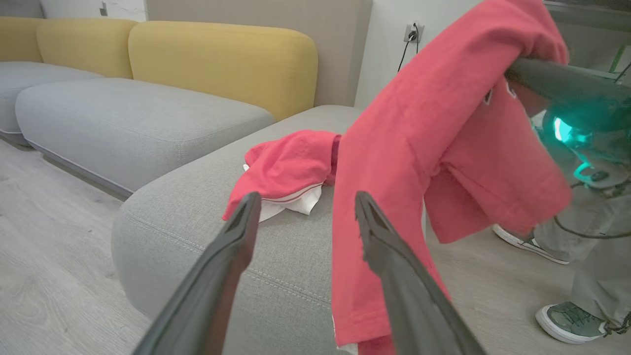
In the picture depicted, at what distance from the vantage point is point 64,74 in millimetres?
1324

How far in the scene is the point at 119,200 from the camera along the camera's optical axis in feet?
3.10

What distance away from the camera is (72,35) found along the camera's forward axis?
1572 mm

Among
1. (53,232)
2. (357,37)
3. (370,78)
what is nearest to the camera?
(53,232)

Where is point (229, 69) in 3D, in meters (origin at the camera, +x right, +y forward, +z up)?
(-0.412, 1.181, 0.490)

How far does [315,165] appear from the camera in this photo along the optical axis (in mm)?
386

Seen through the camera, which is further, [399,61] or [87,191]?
[399,61]

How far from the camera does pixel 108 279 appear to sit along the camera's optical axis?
0.64 meters

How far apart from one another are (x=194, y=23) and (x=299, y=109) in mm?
740

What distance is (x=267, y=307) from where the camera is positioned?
321mm

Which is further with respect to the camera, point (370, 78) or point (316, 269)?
point (370, 78)

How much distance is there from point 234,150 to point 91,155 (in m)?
0.68

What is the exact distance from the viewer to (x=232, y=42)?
44.50 inches

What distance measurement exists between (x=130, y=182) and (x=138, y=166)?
0.320 ft

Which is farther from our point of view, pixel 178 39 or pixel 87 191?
pixel 178 39

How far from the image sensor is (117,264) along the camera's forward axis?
17.25 inches

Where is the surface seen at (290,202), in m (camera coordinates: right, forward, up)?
(-0.039, 0.394, -0.054)

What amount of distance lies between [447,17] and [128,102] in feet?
4.82

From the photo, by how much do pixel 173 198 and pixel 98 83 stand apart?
46.08 inches

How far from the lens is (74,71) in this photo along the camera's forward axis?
1417 millimetres

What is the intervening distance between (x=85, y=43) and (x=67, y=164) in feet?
3.55

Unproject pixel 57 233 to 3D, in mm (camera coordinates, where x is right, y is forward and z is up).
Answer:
(-850, 758, -214)

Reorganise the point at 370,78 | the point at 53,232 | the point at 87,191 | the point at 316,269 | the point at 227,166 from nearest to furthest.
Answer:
the point at 316,269 → the point at 227,166 → the point at 53,232 → the point at 87,191 → the point at 370,78
